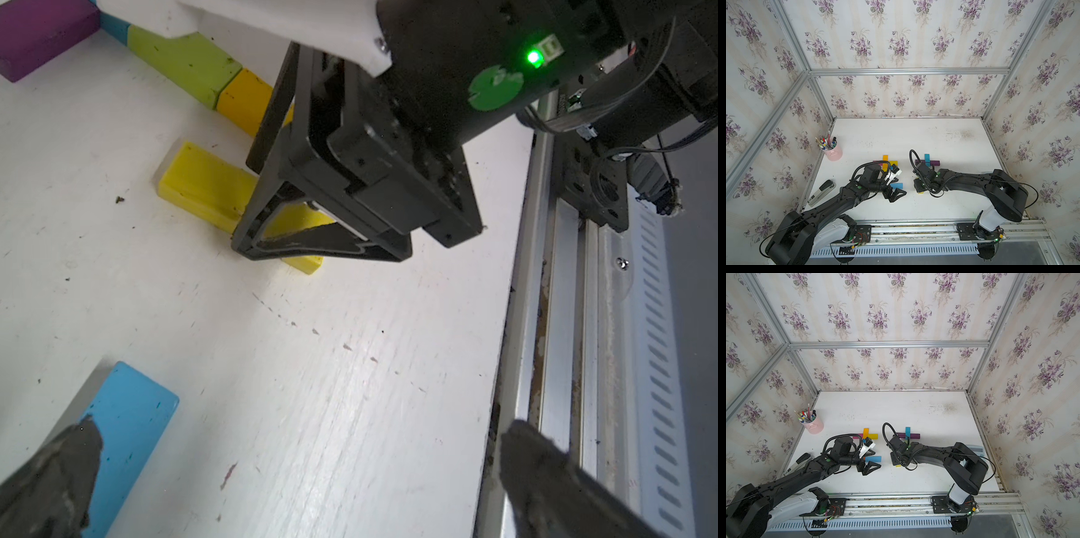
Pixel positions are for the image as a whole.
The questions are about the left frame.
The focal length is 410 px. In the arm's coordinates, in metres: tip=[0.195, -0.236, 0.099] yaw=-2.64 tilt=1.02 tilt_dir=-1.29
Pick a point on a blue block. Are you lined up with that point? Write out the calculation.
Blue block: at (131, 420)
Spot straight below the gripper: (223, 448)
Offset right in the image ≈ -0.038 m
Offset up in the image ≈ 0.008 m
Image right, in the arm's axes = (cos(yaw), sin(yaw)) = (cos(-2.64), sin(-2.64)) = (-0.877, -0.481)
Image up, in the arm's axes = (-sin(yaw), cos(yaw)) = (0.481, -0.877)
Move = offset right × image right + offset up × image up = -0.038 × (-0.877, -0.481) + 0.008 × (0.481, -0.877) = (0.037, 0.011) m
Goal = tip + move = (0.195, -0.236) + (0.037, 0.011) = (0.232, -0.225) m
Length of the move = √(0.037² + 0.011²) = 0.039 m
Lined up (within 0.02 m)? 0.039 ≥ 0.02, so no
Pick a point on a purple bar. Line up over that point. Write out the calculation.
Purple bar: at (29, 29)
Spot straight below the gripper: (223, 448)
Offset right in the image ≈ -0.118 m
Offset up in the image ≈ 0.175 m
Image right, in the arm's axes = (cos(yaw), sin(yaw)) = (cos(-2.64), sin(-2.64)) = (-0.877, -0.481)
Image up, in the arm's axes = (-sin(yaw), cos(yaw)) = (0.481, -0.877)
Move = offset right × image right + offset up × image up = -0.118 × (-0.877, -0.481) + 0.175 × (0.481, -0.877) = (0.188, -0.097) m
Goal = tip + move = (0.195, -0.236) + (0.188, -0.097) = (0.383, -0.333) m
Length of the move = √(0.188² + (-0.097)²) = 0.212 m
Lined up before moving (within 0.02 m)? 0.212 ≥ 0.02, so no
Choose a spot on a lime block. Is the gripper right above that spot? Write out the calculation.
Lime block: at (186, 64)
Spot straight below the gripper: (223, 448)
Offset right in the image ≈ -0.040 m
Offset up in the image ≈ 0.181 m
Image right, in the arm's axes = (cos(yaw), sin(yaw)) = (cos(-2.64), sin(-2.64)) = (-0.877, -0.481)
Image up, in the arm's axes = (-sin(yaw), cos(yaw)) = (0.481, -0.877)
Move = offset right × image right + offset up × image up = -0.040 × (-0.877, -0.481) + 0.181 × (0.481, -0.877) = (0.122, -0.139) m
Goal = tip + move = (0.195, -0.236) + (0.122, -0.139) = (0.317, -0.375) m
Length of the move = √(0.122² + (-0.139)²) = 0.185 m
Lined up (within 0.02 m)? 0.185 ≥ 0.02, so no
